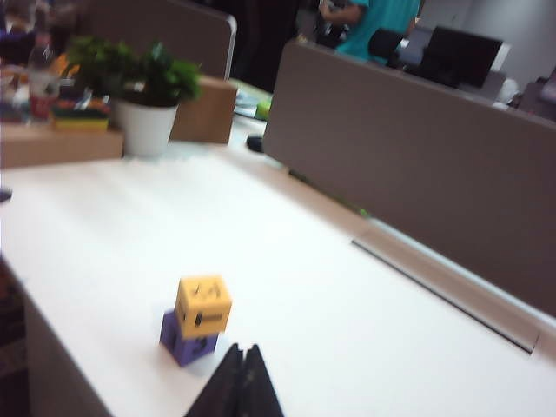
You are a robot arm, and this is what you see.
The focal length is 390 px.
The side of the image the bottle located at <43, 80> must move toward to reach the white plant pot located at <145, 125> is the right.
toward the yellow block located at <203, 303>, the camera-relative depth direction for the bottle located at <43, 80>: closer
the depth move for the yellow block located at <203, 303> to reach the white plant pot located at <145, 125>, relative to the camera, is farther
If the robot picked up the bottle located at <43, 80>, it would carry it to the yellow block located at <203, 303> by moving it to the right in the frame.
the on-screen vertical direction for getting the white plant pot located at <145, 125> to the yellow block located at <203, 303> is down
Considering only the image's vertical axis, the way the bottle located at <43, 80> lies from the yellow block located at <203, 303> is up.
